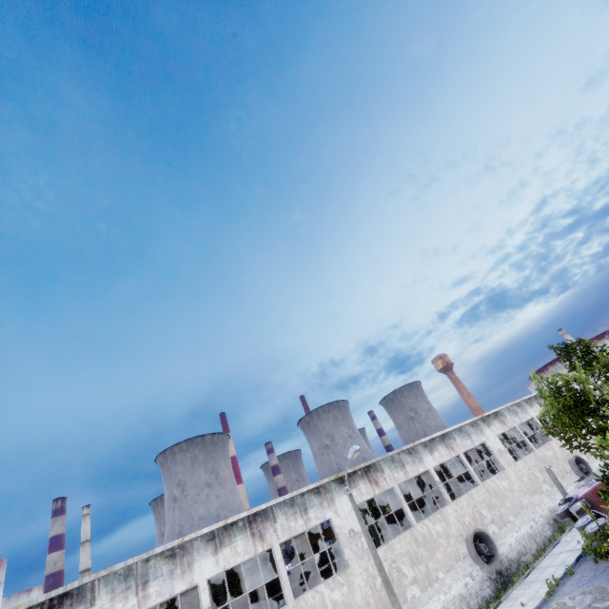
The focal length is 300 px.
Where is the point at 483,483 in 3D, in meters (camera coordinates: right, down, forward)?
(15.03, 15.03, 25.52)

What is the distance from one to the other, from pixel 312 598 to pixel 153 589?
8.21 metres

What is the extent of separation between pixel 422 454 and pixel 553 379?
1937 centimetres

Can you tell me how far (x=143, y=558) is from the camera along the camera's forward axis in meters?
14.9

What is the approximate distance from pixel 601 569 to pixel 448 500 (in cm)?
841

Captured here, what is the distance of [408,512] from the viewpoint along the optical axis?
21578mm

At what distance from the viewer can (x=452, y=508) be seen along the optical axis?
2298cm

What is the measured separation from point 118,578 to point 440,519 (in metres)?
20.3

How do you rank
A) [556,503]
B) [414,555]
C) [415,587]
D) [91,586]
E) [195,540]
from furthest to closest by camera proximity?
[556,503]
[414,555]
[415,587]
[195,540]
[91,586]

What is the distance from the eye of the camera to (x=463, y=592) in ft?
63.7

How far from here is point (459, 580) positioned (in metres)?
19.8

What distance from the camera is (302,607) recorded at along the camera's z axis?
52.8 ft

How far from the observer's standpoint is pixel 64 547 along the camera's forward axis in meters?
74.8

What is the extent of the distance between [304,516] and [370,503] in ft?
107

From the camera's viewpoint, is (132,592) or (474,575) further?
(474,575)

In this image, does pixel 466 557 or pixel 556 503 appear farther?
pixel 556 503

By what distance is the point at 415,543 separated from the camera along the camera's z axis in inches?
800

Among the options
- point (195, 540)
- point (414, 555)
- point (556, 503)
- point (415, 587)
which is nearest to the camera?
point (195, 540)

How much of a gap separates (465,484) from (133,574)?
4418 centimetres

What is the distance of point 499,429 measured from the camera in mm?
30547

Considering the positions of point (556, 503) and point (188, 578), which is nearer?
point (188, 578)

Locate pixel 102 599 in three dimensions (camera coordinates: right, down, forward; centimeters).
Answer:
(-916, 1334, 1380)

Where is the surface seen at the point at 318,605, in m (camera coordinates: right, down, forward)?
(0.74, 16.20, 16.38)
